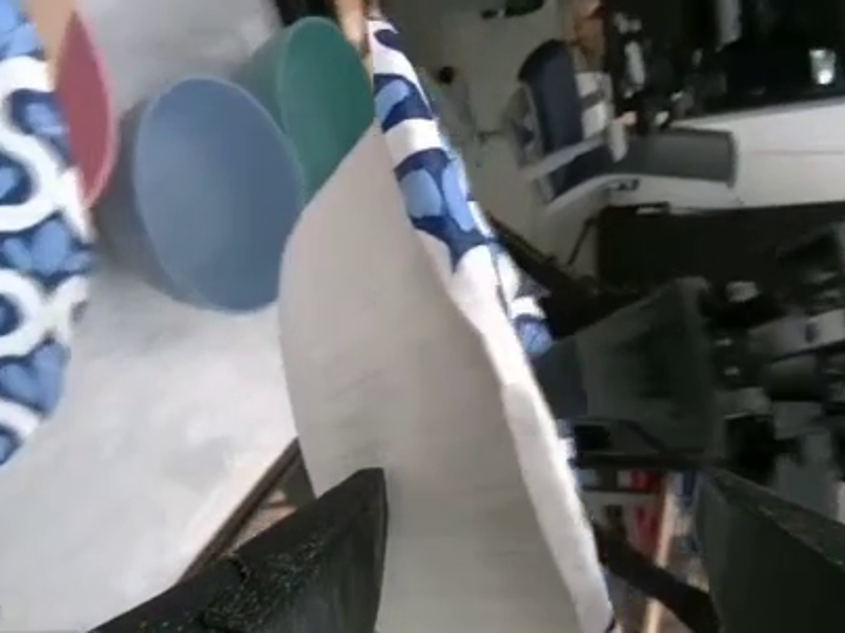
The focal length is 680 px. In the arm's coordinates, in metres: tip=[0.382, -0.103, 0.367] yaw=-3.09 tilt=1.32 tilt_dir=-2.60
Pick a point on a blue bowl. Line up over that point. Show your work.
Blue bowl: pixel (206, 195)
Spot straight below the gripper: (434, 501)
Error right in the picture ≈ 0.267 m (measured parallel to the ground, though from here the point appears left of the landing spot)
Error up in the picture ≈ 0.192 m
Picture right, in the arm's axes = (cos(yaw), sin(yaw)) = (cos(-3.09), sin(-3.09)) = (-0.999, -0.052)
Picture up, in the arm's axes = (-sin(yaw), cos(yaw)) = (0.052, -0.999)
Move = error right × picture right + error up × picture up = 0.267 × (-0.999, -0.052) + 0.192 × (0.052, -0.999) = (-0.257, -0.206) m
New position = tip + move = (0.382, -0.103) + (-0.257, -0.206) = (0.125, -0.309) m
Length of the move = √((-0.257)² + (-0.206)²) = 0.329 m
Already lined up (within 0.02 m)? 0.329 ≥ 0.02, so no
